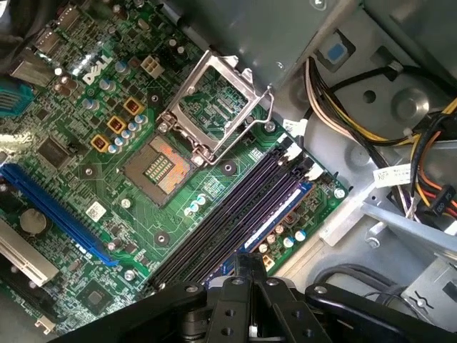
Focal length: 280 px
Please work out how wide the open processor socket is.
1.6 in.
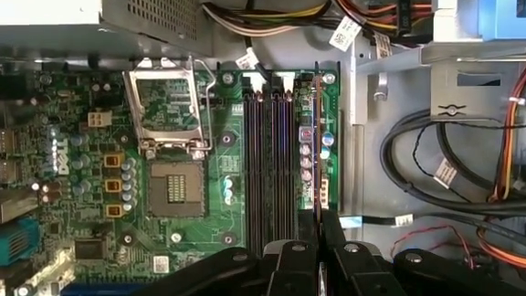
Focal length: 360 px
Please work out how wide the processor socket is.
1.5 in.
